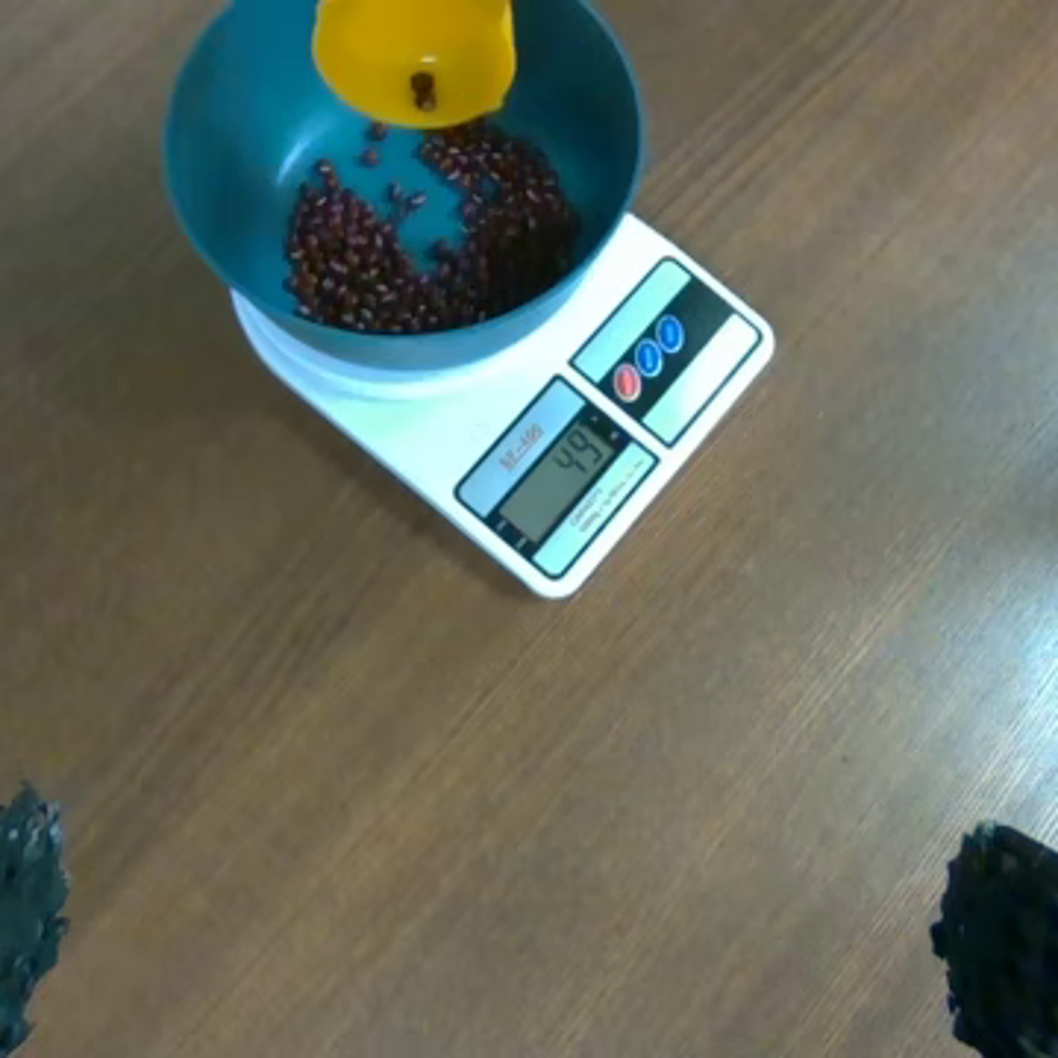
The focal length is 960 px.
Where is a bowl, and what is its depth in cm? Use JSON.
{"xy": [239, 148], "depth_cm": 37.2}
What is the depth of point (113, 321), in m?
0.427
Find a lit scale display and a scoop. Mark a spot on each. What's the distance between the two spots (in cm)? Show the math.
Lit scale display: at (568, 465), depth ≈ 39.0 cm
Scoop: at (415, 51), depth ≈ 30.6 cm
Gap in the image plane ≈ 13.9 cm
Depth gap = 39.0 - 30.6 = 8.4 cm
Distance = sqrt(gap in the image plane^2 + depth gap^2) = sqrt(13.9^2 + 8.4^2) = 16.2 cm
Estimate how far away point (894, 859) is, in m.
0.368
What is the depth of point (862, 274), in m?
0.434
